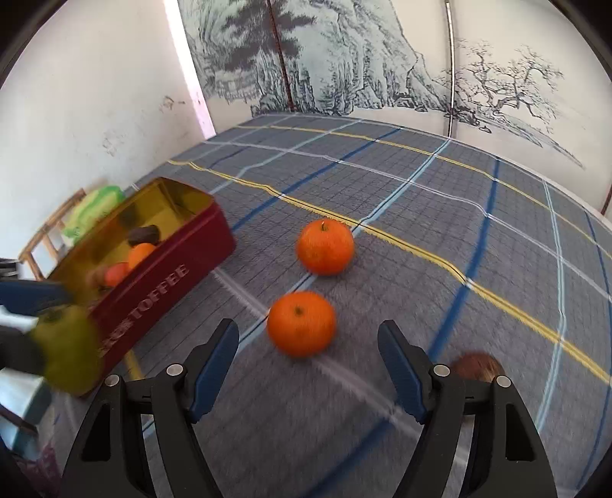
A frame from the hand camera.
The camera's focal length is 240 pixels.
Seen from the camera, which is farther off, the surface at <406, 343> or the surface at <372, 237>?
The surface at <372, 237> sits farther back.

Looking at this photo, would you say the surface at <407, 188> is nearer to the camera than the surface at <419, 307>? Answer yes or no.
No

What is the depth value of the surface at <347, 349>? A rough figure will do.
Estimated at 13 centimeters.

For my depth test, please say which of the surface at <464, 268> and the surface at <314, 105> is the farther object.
The surface at <314, 105> is further away.

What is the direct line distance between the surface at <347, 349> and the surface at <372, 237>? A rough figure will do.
Just about 10 centimeters.

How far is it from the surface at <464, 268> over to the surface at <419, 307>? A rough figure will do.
About 6 centimeters apart.

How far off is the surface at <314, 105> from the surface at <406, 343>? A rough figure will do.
About 74 centimeters.

